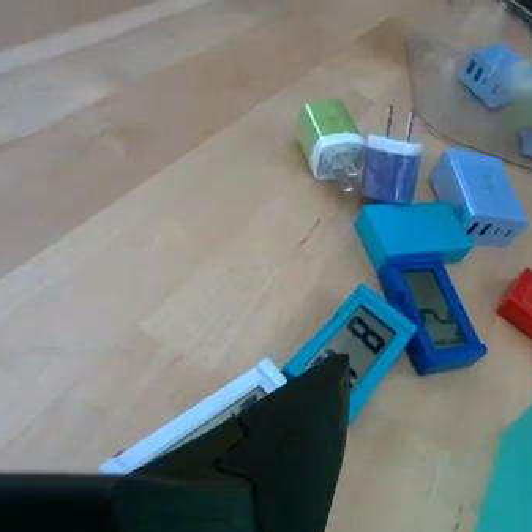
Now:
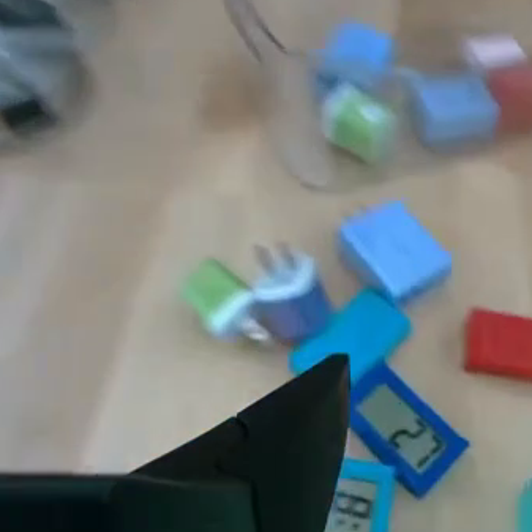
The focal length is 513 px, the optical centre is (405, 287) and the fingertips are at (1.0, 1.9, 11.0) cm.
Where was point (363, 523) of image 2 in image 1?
[370, 354]
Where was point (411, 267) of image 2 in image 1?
[493, 206]
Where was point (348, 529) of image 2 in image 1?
[354, 350]
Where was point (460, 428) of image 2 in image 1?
[483, 337]
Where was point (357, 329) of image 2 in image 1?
[425, 223]
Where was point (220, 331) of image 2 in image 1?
[321, 151]
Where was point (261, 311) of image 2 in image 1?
[365, 156]
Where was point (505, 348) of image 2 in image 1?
out of view
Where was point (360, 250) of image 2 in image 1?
[456, 172]
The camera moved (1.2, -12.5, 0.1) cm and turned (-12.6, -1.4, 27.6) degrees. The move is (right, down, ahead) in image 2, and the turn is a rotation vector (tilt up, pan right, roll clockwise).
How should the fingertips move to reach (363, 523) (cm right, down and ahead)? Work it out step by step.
In image 1: (370, 354)
Lens distortion: small
Corrected for the turn = (370, 354) rotated by (12.6, 1.4, -27.6) degrees = (390, 251)
Shift in y = 251 − 523 = -272 px
Pixels from centre = 251 − 287 = -36 px
Depth = (focal length × move down − pixels from centre × move ahead) ÷ shift = (513 × (-12.5) − (-36) × 0.1) ÷ (-272) = (-6412.5 − (-3.6)) ÷ (-272) = -6408.9 ÷ (-272) = 23.6 cm
Right of the camera = (x − centre x) × depth ÷ focal length = (363 − 405) × 23.6 ÷ 513 = -1.9 cm
Down from the camera = (y − centre y) × depth ÷ focal length = (523 − 287) × 23.6 ÷ 513 = 10.9 cm
Offset = (right, down, depth) − fingertips = (-1.9, 10.9, 23.6) − (1.0, 1.9, 11.0) = (-2.9, 9.0, 12.6) cm
If I closed now, would that point be between the fingertips? no
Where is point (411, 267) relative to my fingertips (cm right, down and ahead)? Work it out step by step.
In image 1: (493, 206)
Lens distortion: small
Corrected for the turn = (493, 206) rotated by (12.6, 1.4, -27.6) degrees = (433, 50)
Shift in y = 50 − 267 = -217 px
Pixels from centre = 50 − 287 = -237 px
Depth = (focal length × move down − pixels from centre × move ahead) ÷ shift = (513 × (-12.5) − (-237) × 0.1) ÷ (-217) = (-6412.5 − (-23.7)) ÷ (-217) = -6388.8 ÷ (-217) = 29.4 cm
Right of the camera = (x − centre x) × depth ÷ focal length = (411 − 405) × 29.4 ÷ 513 = 0.3 cm
Down from the camera = (y − centre y) × depth ÷ focal length = (267 − 287) × 29.4 ÷ 513 = -1.1 cm
Offset = (right, down, depth) − fingertips = (0.3, -1.1, 29.4) − (1.0, 1.9, 11.0) = (-0.7, -3.0, 18.4) cm
If I closed now, would that point be between the fingertips? no
